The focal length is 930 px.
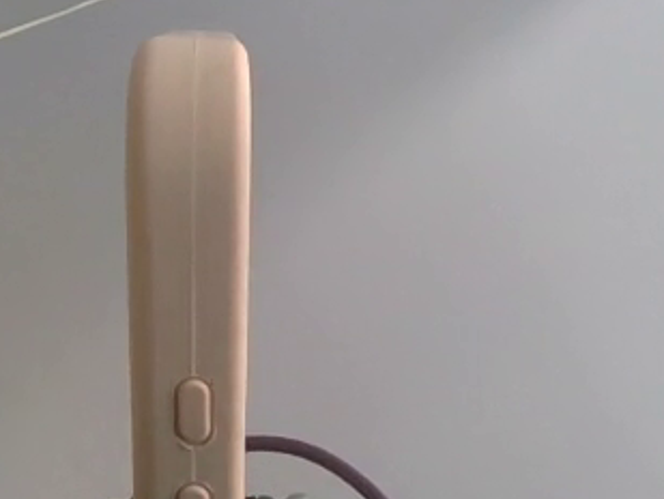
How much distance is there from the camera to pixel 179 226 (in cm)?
9.3

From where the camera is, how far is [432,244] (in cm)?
88.3

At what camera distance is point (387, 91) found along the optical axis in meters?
0.920

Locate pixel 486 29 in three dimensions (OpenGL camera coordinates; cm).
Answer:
(14.6, 20.9, -94.1)

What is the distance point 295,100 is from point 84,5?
23.3cm

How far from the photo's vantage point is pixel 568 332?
2.852 feet

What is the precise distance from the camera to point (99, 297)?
853 millimetres

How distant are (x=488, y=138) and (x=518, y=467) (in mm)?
310

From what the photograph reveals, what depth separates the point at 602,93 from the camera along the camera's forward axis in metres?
0.930

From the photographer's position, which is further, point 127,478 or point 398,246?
point 398,246

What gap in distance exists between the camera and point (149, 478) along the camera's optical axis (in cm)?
9.6

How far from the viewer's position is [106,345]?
0.842m

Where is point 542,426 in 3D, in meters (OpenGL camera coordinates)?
(0.189, -0.162, -0.846)

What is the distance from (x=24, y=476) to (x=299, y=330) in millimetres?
287

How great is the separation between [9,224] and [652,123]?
61.8cm

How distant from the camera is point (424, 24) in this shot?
93.9 cm

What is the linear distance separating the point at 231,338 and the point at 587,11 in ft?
3.028

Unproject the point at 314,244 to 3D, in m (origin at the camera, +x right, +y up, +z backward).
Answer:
(-0.018, 0.003, -0.877)

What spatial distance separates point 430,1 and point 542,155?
188mm
